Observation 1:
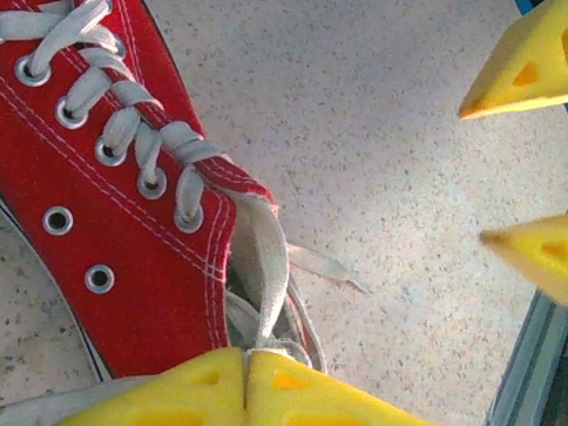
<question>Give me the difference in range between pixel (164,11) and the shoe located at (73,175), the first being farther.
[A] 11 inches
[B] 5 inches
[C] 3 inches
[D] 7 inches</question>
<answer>C</answer>
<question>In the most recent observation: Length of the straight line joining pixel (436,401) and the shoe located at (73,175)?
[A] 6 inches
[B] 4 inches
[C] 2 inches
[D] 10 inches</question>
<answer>D</answer>
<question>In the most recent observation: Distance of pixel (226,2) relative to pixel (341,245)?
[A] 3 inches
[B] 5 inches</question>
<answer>B</answer>
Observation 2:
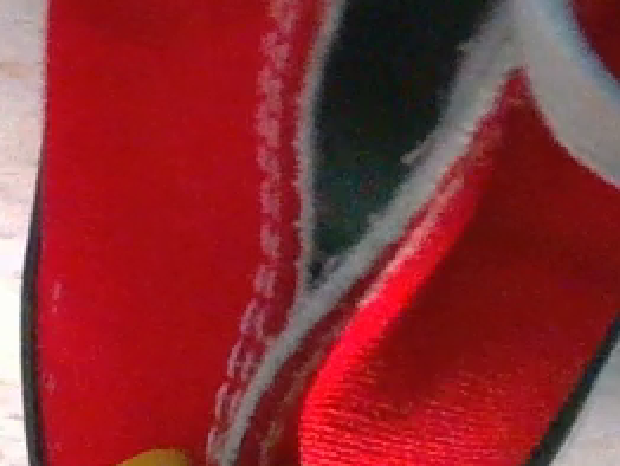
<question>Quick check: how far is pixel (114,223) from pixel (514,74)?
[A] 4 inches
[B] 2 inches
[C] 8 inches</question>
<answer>B</answer>
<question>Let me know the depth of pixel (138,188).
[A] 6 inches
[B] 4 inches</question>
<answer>B</answer>
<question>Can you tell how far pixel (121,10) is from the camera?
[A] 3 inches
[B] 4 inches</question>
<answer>B</answer>
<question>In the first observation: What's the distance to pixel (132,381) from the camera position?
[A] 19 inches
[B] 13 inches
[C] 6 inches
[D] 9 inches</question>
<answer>C</answer>
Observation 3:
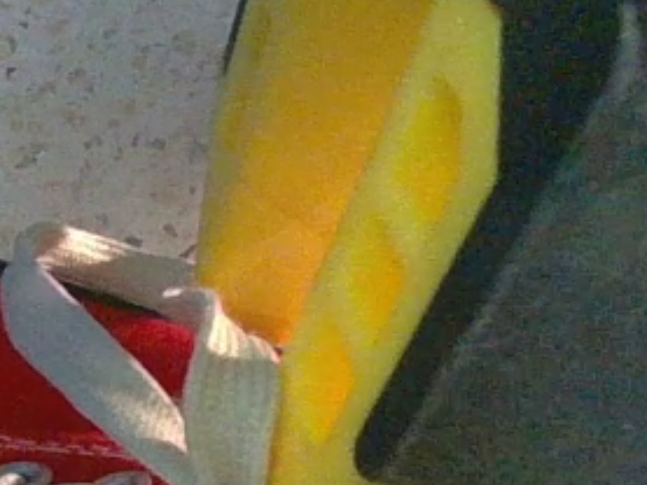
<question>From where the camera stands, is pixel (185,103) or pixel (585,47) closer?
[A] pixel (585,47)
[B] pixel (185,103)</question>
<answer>A</answer>
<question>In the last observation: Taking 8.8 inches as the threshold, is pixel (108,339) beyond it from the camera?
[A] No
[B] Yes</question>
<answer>A</answer>
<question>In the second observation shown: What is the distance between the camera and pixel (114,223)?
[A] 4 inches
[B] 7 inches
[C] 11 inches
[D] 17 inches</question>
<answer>A</answer>
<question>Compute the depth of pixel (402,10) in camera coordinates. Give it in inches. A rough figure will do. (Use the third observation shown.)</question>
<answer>4 inches</answer>
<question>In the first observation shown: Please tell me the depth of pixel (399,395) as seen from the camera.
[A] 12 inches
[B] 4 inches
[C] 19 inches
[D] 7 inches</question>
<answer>A</answer>
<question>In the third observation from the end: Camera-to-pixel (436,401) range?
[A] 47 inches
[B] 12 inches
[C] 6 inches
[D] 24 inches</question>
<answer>B</answer>
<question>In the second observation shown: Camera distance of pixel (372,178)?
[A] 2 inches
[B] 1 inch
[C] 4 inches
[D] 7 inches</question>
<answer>C</answer>
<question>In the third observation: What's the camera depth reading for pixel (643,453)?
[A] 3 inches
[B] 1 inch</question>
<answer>A</answer>
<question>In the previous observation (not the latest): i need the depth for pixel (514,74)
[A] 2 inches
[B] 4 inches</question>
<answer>B</answer>
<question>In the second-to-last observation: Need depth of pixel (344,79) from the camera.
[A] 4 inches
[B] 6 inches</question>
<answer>A</answer>
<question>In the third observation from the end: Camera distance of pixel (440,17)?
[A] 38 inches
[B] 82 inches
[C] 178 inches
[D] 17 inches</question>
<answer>D</answer>
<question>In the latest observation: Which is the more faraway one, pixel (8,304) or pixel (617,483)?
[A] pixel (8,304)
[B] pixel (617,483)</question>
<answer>A</answer>
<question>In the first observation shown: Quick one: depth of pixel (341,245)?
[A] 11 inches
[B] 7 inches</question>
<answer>A</answer>
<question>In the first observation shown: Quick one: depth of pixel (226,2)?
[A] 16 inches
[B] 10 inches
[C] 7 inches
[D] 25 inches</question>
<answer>B</answer>
